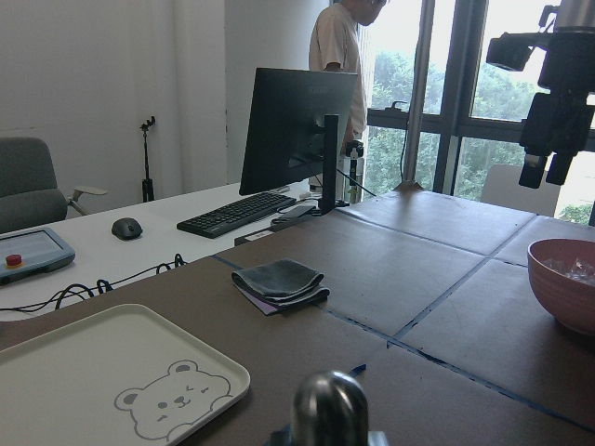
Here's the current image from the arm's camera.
* **the point at (109,215) depth beyond the point at (317,292):** 68 centimeters
* **sensor-to-point at (341,216) distance:** 111 centimeters
* **closest to lens, the point at (384,385) or the point at (118,262):** the point at (384,385)
* **the point at (328,175) depth value:** 125 centimeters
* **range the point at (328,175) to the point at (109,215):** 71 centimeters
* **the point at (289,149) depth value:** 121 centimeters
* **real distance the point at (317,292) to the point at (289,149):** 61 centimeters
* **Euclidean the point at (118,262)–the point at (384,385):** 76 centimeters
